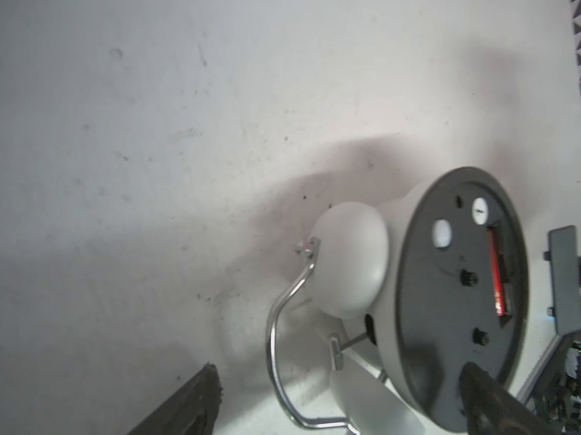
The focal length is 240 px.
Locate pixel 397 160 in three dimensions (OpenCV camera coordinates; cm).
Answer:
(7.7, -3.8, 16.9)

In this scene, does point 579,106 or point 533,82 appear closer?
point 533,82

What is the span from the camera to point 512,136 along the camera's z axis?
258 millimetres

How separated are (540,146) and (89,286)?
465 mm

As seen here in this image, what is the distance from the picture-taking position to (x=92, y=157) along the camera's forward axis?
9.7 centimetres

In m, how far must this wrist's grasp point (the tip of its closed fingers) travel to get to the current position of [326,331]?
0.042

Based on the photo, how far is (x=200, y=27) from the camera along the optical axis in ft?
0.387

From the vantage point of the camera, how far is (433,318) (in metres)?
0.094

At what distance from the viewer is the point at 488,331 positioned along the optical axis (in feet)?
0.362

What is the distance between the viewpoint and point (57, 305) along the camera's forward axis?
0.294 feet

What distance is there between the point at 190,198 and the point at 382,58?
159 mm

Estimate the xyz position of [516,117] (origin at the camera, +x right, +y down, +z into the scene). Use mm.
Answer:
(268, -112, 265)

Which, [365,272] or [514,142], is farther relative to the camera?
[514,142]

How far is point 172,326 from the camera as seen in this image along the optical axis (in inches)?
4.04

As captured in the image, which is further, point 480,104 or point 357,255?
point 480,104

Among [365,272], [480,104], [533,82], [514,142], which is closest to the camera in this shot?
[365,272]

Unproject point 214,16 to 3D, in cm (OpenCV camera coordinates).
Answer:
(-3.4, -8.7, 12.1)

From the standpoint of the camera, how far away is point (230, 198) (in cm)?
11.6

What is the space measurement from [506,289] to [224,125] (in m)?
0.168

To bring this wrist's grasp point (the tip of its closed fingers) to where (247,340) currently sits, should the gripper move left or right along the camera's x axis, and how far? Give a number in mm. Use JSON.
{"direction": "left", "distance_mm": 31}

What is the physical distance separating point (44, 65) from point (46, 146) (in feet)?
0.086

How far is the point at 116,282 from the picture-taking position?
96 millimetres

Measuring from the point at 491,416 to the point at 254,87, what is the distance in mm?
152

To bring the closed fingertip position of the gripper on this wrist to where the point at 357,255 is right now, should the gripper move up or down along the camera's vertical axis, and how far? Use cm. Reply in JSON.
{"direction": "up", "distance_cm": 4.0}

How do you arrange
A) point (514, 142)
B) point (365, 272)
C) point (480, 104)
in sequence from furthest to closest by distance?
point (514, 142) > point (480, 104) > point (365, 272)

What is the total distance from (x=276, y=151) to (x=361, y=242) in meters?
0.065

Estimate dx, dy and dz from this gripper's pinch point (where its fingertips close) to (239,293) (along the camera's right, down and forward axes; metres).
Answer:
(-0.034, -0.021, 0.022)
